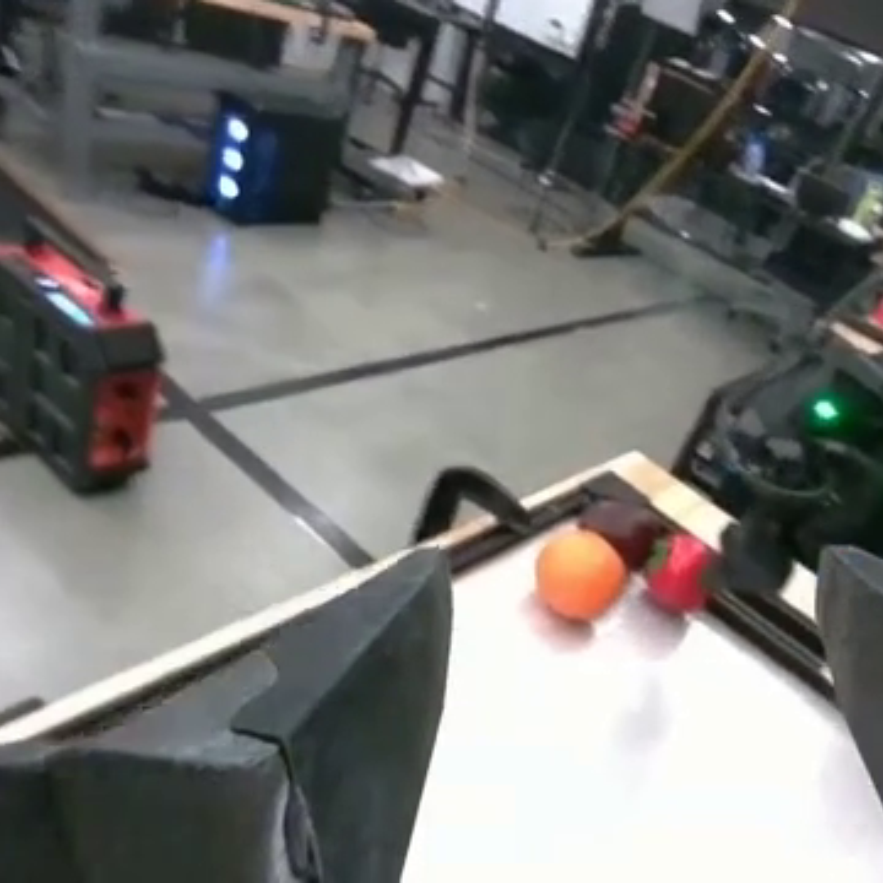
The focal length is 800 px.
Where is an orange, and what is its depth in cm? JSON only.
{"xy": [584, 575], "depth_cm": 64.7}
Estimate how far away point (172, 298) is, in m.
2.630
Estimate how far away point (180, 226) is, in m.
3.113
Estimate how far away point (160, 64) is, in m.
3.007
